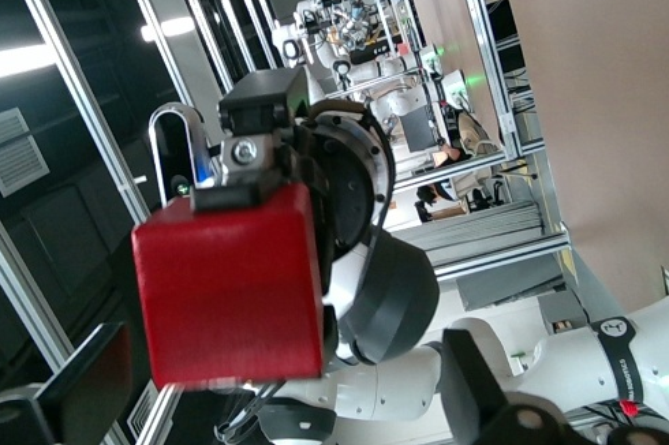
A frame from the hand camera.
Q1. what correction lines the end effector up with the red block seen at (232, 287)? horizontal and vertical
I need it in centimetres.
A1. 0.9 left; 3.6 up

